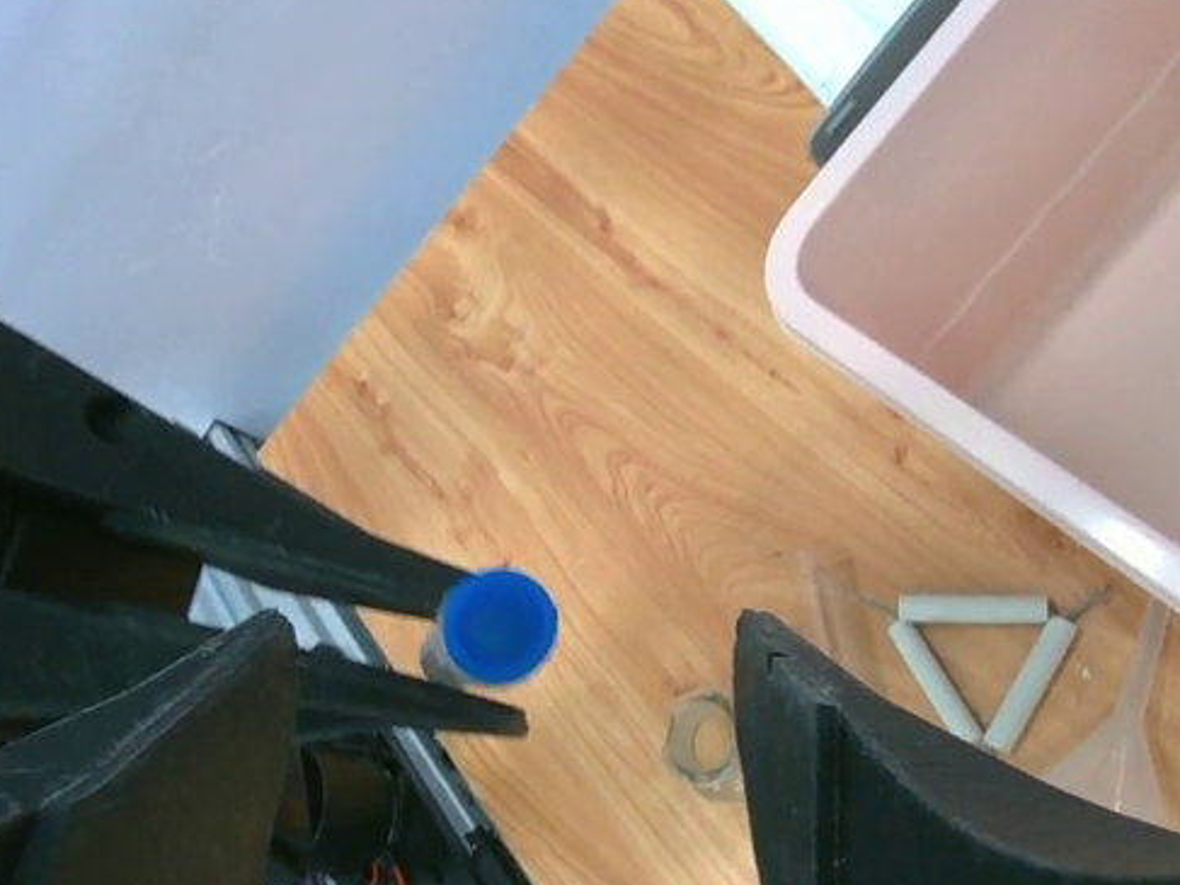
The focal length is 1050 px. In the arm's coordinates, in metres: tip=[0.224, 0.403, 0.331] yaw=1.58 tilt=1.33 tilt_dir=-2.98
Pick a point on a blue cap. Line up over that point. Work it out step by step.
Blue cap: pixel (497, 619)
Where the gripper would land: (977, 842)
Error right in the picture ≈ 0.017 m (measured parallel to the ground, though from here the point appears left of the landing spot)
Error up in the picture ≈ -0.007 m (measured parallel to the ground, though from here the point appears above the landing spot)
Picture right, in the arm's axes = (cos(yaw), sin(yaw)) = (cos(1.58), sin(1.58)) = (-0.009, 1.000)
Picture up, in the arm's axes = (-sin(yaw), cos(yaw)) = (-1.000, -0.009)
Move = error right · picture right + error up · picture up = 0.017 · (-0.009, 1.000) + (-0.007) · (-1.000, -0.009) = (0.007, 0.017) m
Target = tip + move = (0.224, 0.403) + (0.007, 0.017) = (0.231, 0.420) m
Length of the move = √(0.007² + 0.017²) = 0.018 m
Lined up before moving (within 0.02 m)? 0.018 < 0.02, so yes
